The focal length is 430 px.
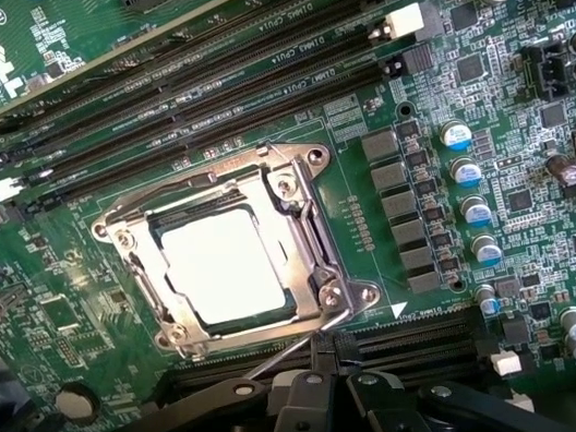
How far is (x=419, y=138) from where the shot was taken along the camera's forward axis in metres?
0.139

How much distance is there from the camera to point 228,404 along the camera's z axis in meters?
0.094

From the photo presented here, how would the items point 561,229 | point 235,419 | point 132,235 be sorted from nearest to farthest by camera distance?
1. point 235,419
2. point 561,229
3. point 132,235

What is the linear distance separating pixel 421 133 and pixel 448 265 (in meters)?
0.049

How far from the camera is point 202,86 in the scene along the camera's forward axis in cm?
14.6

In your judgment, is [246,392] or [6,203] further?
[6,203]

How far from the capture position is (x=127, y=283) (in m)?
0.186

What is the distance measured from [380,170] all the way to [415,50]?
0.127 ft

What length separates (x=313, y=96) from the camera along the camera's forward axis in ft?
0.457

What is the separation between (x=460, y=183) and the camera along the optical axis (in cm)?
13.3

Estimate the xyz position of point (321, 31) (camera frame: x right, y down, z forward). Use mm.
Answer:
(10, -57, 132)

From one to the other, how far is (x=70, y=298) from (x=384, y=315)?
14.0 cm

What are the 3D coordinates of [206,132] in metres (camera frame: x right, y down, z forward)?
(-0.028, -0.029, 0.151)

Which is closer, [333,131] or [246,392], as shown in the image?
[246,392]

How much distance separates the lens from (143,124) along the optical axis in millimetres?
155

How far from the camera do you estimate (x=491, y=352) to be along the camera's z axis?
141mm

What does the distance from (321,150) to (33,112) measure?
0.329ft

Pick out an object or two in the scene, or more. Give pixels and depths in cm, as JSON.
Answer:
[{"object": "cpu", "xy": [225, 268], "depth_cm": 16.3}, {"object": "motherboard", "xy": [464, 121], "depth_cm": 13.4}]
